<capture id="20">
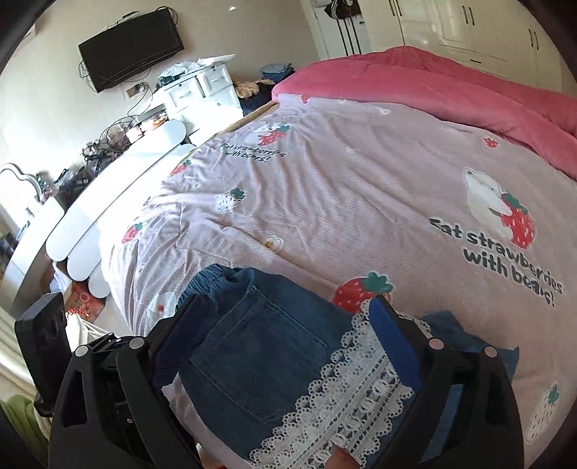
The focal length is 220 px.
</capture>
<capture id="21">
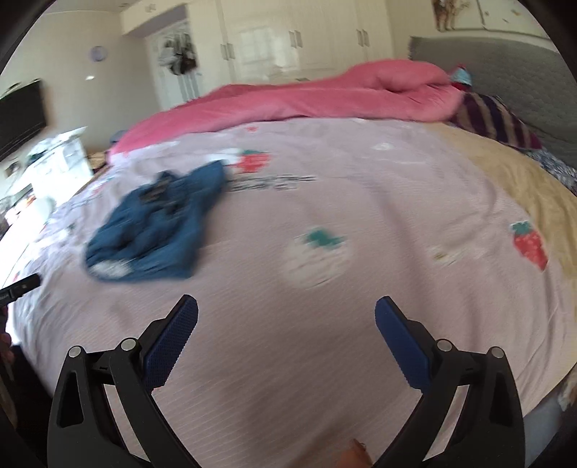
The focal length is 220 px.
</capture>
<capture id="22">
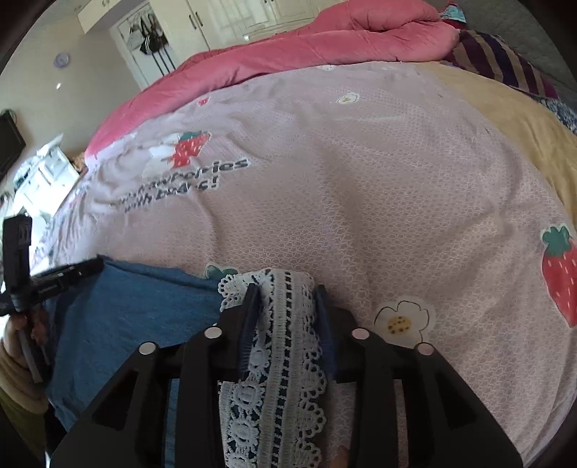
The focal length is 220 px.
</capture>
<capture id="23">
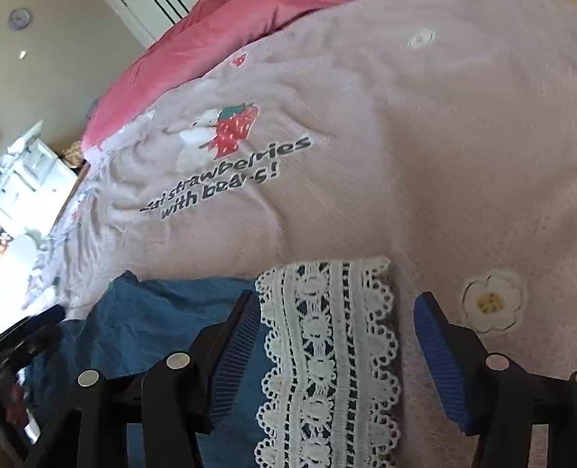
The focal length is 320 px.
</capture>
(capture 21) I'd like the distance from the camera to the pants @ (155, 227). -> Approximately 0.207 m
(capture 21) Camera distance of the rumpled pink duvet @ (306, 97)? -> Approximately 0.590 m
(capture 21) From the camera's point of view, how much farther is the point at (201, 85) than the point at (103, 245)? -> Approximately 2.348 m
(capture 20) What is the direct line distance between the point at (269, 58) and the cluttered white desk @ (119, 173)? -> Approximately 2.017 m
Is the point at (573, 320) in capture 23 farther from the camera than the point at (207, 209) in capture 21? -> No
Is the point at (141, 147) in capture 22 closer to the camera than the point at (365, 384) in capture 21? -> No
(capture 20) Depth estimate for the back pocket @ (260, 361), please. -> Approximately 0.180 m
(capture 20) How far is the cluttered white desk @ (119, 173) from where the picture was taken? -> Approximately 0.995 m
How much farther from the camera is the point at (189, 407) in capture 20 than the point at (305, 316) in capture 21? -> 0.042 m
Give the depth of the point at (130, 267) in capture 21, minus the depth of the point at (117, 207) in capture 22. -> -0.095 m
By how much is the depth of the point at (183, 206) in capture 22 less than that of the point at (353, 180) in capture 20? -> 0.129 m
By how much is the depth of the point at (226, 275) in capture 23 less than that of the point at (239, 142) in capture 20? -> 0.361 m
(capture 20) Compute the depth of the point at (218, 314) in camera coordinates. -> Approximately 0.200 m
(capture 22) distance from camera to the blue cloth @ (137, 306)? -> Approximately 0.139 m
